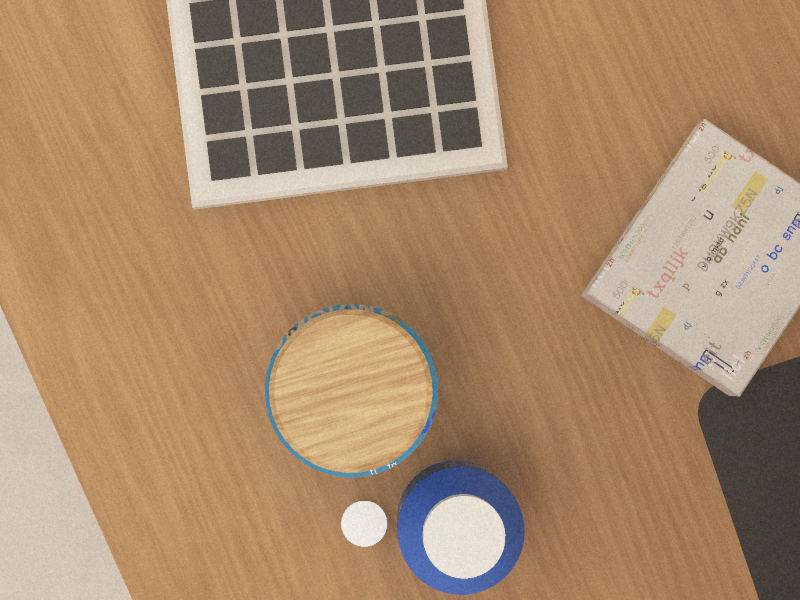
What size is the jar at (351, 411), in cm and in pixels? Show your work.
Physical span ~ 6.0 cm
Edges: (351, 304), (351, 476)
Apparent span = 476 - 304 = 172 px
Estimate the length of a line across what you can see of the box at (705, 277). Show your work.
Physical span ~ 8.6 cm
Edges: (659, 347), (779, 169)
Apparent span = sqrt((779 - 659)**2 + (347 - 169)**2) = 215 px
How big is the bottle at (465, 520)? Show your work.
Physical span ~ 4.7 cm
Edges: (414, 572), (502, 484)
Apparent span = sqrt((502 - 414)**2 + (572 - 484)**2) = 124 px
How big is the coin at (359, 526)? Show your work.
Physical span ~ 1.9 cm
Edges: (347, 539), (380, 507)
Apparent span = sqrt((380 - 347)**2 + (539 - 507)**2) = 46 px
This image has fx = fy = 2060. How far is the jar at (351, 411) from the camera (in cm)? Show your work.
Distance = focal length * physical span / apparent span = 2060 * 6.0 / 172 = 71.9 cm
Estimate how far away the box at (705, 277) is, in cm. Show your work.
Distance = focal length * physical span / apparent span = 2060 * 8.6 / 215 = 82.4 cm
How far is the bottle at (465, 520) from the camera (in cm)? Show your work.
Distance = focal length * physical span / apparent span = 2060 * 4.7 / 124 = 78.1 cm
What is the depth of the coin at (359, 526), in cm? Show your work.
Distance = focal length * physical span / apparent span = 2060 * 1.9 / 46 = 85.1 cm
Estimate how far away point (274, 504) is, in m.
0.851
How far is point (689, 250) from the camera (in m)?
0.827
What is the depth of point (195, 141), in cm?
84.2
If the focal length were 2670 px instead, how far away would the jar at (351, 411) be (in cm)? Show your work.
Distance = focal length * physical span / apparent span = 2670 * 6.0 / 172 = 93.1 cm
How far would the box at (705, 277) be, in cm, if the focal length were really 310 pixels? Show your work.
Distance = focal length * physical span / apparent span = 310 * 8.6 / 215 = 12.4 cm
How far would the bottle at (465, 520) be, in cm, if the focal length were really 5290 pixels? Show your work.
Distance = focal length * physical span / apparent span = 5290 * 4.7 / 124 = 200.5 cm
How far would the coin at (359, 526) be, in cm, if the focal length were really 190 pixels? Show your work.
Distance = focal length * physical span / apparent span = 190 * 1.9 / 46 = 7.8 cm
